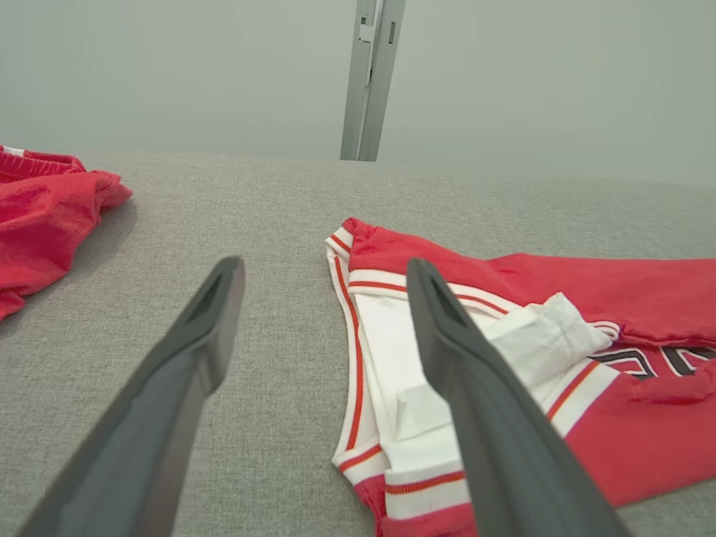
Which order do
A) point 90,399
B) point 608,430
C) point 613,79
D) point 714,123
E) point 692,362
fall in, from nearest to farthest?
1. point 90,399
2. point 608,430
3. point 692,362
4. point 613,79
5. point 714,123

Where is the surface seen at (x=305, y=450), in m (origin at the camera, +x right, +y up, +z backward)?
(-0.027, -0.091, -0.204)

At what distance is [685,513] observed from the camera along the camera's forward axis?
0.219m

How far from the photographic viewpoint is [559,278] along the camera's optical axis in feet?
0.998

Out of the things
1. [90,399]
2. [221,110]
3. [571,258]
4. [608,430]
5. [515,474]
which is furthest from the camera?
[221,110]

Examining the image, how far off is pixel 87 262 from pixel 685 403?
39.1 centimetres

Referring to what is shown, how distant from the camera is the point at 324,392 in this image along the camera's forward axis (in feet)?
0.749

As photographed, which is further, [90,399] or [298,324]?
[298,324]

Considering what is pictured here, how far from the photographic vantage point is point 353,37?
69.9cm

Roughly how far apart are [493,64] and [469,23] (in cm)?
9.1

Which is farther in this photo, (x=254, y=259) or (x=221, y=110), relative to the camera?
(x=221, y=110)

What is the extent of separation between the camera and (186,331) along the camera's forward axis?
7.7cm

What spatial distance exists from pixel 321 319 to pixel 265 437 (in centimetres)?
8.4

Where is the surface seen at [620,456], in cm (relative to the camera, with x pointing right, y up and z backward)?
(13.2, -9.5, -22.1)

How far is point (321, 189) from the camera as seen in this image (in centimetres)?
40.9

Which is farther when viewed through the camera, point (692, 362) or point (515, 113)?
point (515, 113)

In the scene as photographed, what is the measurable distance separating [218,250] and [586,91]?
83.2 cm

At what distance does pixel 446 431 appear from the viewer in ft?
0.662

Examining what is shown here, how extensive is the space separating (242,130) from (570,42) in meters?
0.631

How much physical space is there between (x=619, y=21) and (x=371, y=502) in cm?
92.2

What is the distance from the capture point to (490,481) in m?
0.069

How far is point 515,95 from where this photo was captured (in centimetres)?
80.9

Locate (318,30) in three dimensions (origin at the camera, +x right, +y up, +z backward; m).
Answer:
(-0.068, 0.416, -0.683)
